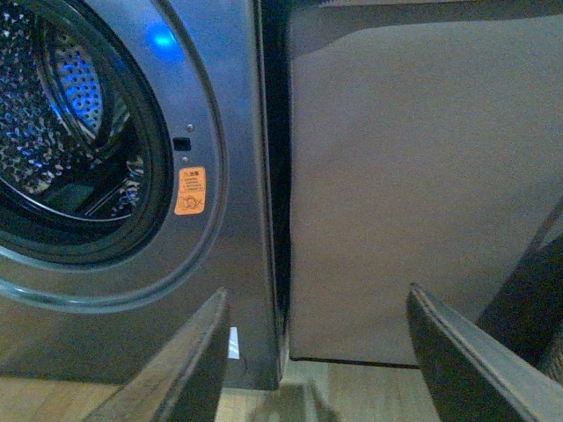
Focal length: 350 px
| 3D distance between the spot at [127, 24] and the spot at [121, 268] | 29.7 cm |
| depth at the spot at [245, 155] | 35.5 cm |
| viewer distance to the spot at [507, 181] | 36.1 cm |
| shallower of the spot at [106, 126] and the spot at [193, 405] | the spot at [193, 405] |
